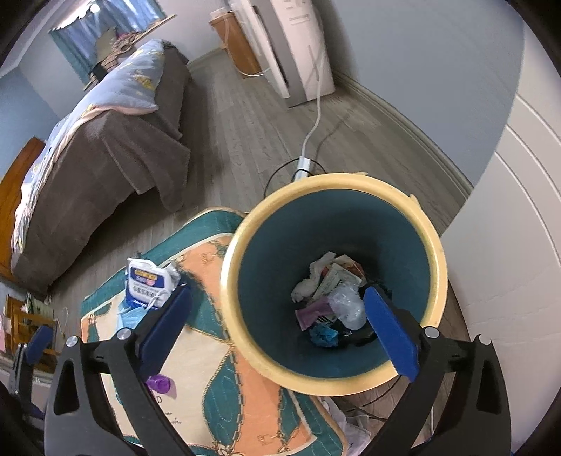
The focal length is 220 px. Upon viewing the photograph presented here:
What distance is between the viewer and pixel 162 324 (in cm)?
7.5

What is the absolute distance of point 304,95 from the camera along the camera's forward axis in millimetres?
779

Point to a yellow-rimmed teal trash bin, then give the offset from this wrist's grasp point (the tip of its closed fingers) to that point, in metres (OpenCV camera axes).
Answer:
(435, 253), offset (0.165, -0.012, 0.053)

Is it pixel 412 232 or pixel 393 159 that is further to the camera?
pixel 393 159

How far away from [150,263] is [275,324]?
0.701ft

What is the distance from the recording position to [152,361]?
0.061 m

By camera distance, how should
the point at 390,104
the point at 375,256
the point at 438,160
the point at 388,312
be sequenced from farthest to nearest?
the point at 390,104 → the point at 438,160 → the point at 375,256 → the point at 388,312

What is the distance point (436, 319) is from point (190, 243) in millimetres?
342

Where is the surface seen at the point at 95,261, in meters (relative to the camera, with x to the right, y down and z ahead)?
(-0.959, 0.166, 0.829)

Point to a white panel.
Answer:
(508, 246)

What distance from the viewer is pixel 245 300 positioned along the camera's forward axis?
0.256m

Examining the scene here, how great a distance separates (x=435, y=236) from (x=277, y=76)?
2.660 ft

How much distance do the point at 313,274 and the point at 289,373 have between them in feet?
0.902

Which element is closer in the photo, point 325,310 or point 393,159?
point 325,310

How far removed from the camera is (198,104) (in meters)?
1.195

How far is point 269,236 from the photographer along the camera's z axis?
11.73 inches

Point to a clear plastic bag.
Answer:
[347, 307]

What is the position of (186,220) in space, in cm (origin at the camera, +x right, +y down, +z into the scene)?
(-31.7, -3.4, 70.6)

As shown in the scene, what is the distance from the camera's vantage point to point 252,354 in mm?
198

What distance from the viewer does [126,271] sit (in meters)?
0.305
